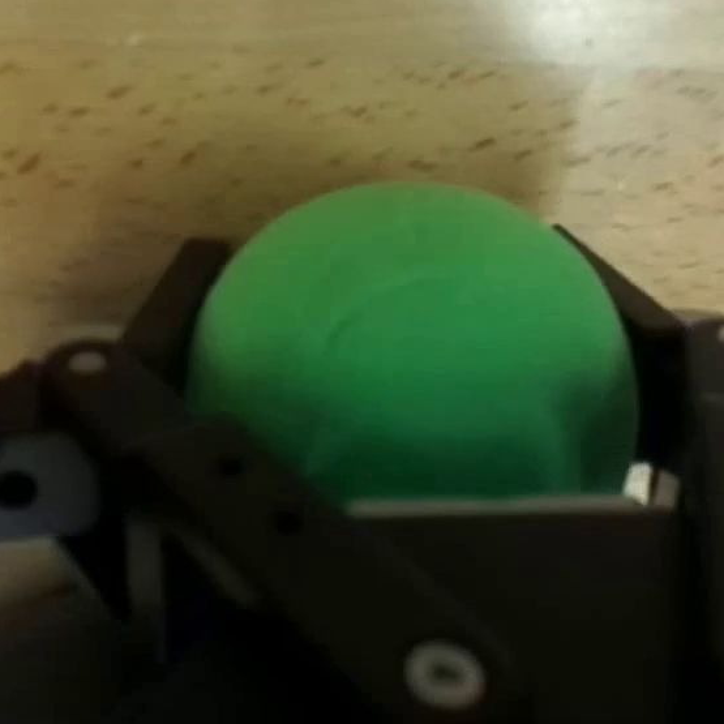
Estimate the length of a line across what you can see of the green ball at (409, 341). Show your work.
Actual size ~ 5.6 cm
Edge pixels: (193, 349), (623, 334)
Size in pixels = sqrt((623 - 193)**2 + (349 - 334)**2) = 430 px
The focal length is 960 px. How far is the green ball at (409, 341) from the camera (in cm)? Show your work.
Depth = focal length * actual size / size in pixels = 960 * 5.6 / 430 = 12.5 cm
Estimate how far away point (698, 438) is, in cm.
9.5
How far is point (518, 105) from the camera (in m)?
0.15
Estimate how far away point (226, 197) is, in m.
0.16
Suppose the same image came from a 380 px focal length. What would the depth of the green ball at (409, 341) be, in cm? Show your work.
Depth = focal length * actual size / size in pixels = 380 * 5.6 / 430 = 4.9 cm
